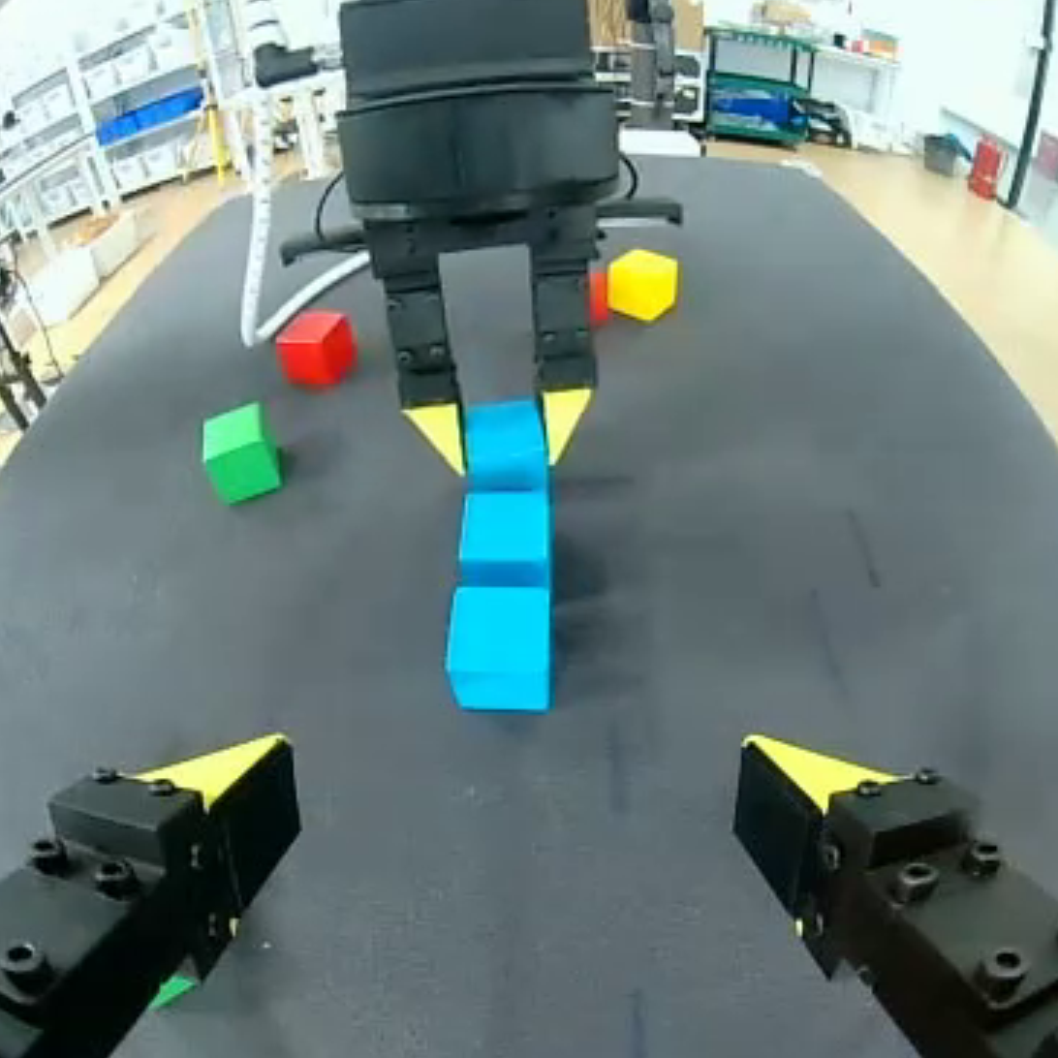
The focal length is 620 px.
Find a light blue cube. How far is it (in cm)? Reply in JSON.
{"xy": [504, 524], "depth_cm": 21.0}
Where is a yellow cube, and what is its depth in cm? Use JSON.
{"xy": [646, 277], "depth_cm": 32.7}
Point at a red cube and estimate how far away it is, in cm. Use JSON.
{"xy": [318, 347], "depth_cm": 29.7}
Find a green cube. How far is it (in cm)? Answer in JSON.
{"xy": [239, 443], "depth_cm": 24.6}
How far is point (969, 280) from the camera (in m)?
1.99
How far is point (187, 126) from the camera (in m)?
3.07
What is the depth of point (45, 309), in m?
2.01
